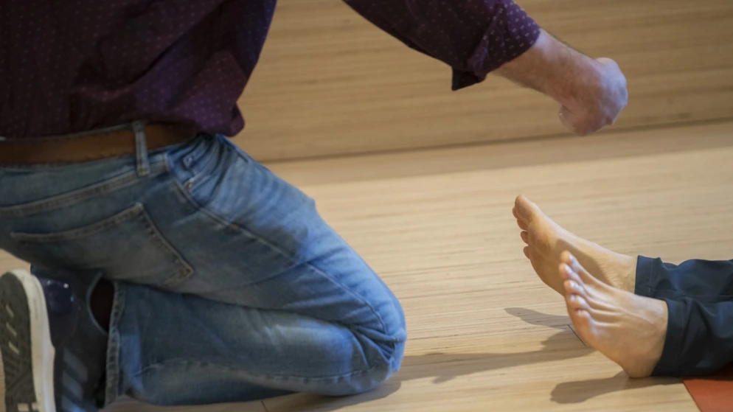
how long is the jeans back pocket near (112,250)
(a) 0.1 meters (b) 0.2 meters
(b)
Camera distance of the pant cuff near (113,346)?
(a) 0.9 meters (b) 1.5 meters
(b)
